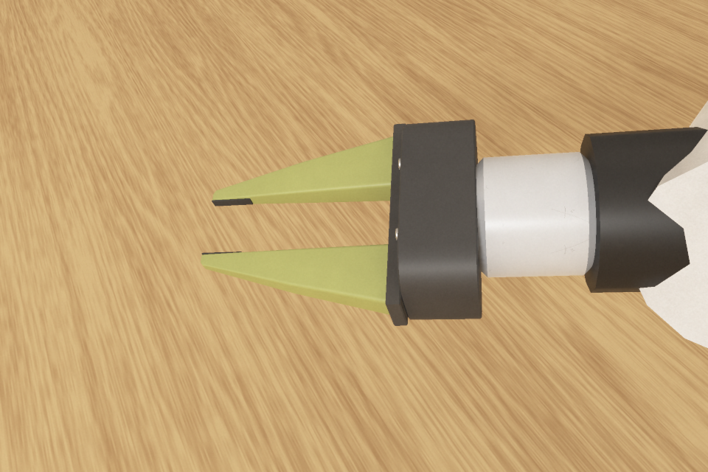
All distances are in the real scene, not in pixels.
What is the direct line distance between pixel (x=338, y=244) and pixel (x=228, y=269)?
The vector from pixel (x=338, y=244) to pixel (x=228, y=269) has a length of 10.1 in.
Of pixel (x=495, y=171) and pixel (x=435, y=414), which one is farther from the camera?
Measured from the camera, the farther of pixel (x=435, y=414) and pixel (x=495, y=171) is pixel (x=435, y=414).
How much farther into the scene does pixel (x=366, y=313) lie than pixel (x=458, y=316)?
The additional distance from the camera to pixel (x=366, y=313), beyond pixel (x=458, y=316), is 8.2 in.
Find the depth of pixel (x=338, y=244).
Pixel (x=338, y=244) appears at a camera distance of 21.6 in.
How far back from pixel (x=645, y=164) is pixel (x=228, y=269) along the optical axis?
The difference in camera distance, pixel (x=228, y=269) minus pixel (x=645, y=164), is 1.9 in.
